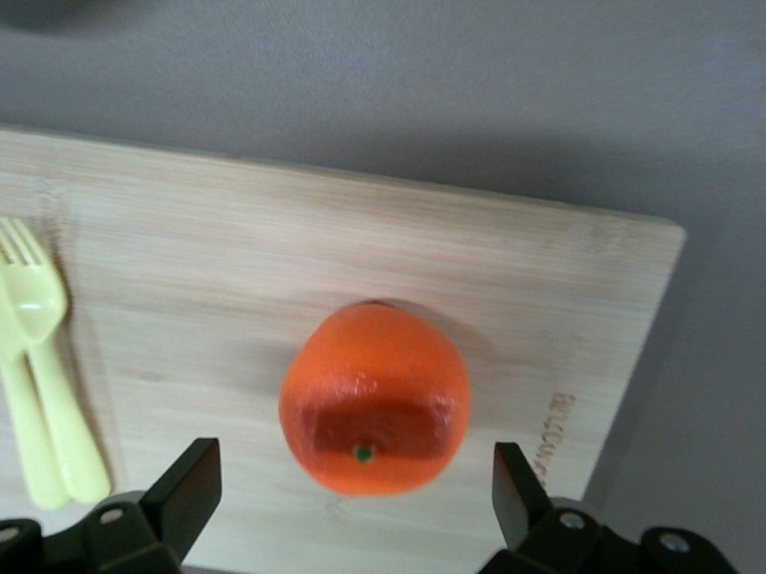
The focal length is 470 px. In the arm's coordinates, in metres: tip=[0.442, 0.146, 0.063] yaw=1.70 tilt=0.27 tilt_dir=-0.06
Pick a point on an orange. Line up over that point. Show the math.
Orange: pixel (376, 394)
Where the gripper would land: (358, 460)
Gap right in the picture ≈ 0.007 m
Gap up in the picture ≈ 0.026 m
Picture right, in the arm's axes = (cos(yaw), sin(yaw)) = (cos(1.70), sin(1.70)) = (-0.129, 0.992)
Picture up, in the arm's axes = (-sin(yaw), cos(yaw)) = (-0.992, -0.129)
Move = gap right * picture right + gap up * picture up = 0.007 * (-0.129, 0.992) + 0.026 * (-0.992, -0.129) = (-0.027, 0.004) m
New position = tip + move = (0.442, 0.146) + (-0.027, 0.004) = (0.415, 0.150) m
Length of the move = sqrt((-0.027)^2 + 0.004^2) = 0.027 m
Already lined up (within 0.02 m)? 0.027 >= 0.02, so no
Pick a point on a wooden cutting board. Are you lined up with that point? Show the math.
Wooden cutting board: pixel (204, 263)
Where the gripper would land: (358, 460)
Gap right in the picture ≈ -0.069 m
Gap up in the picture ≈ 0.060 m
Picture right, in the arm's axes = (cos(yaw), sin(yaw)) = (cos(1.70), sin(1.70)) = (-0.129, 0.992)
Picture up, in the arm's axes = (-sin(yaw), cos(yaw)) = (-0.992, -0.129)
Move = gap right * picture right + gap up * picture up = -0.069 * (-0.129, 0.992) + 0.060 * (-0.992, -0.129) = (-0.051, -0.076) m
New position = tip + move = (0.442, 0.146) + (-0.051, -0.076) = (0.391, 0.070) m
Length of the move = sqrt((-0.051)^2 + (-0.076)^2) = 0.092 m
Lined up (within 0.02 m)? 0.092 >= 0.02, so no
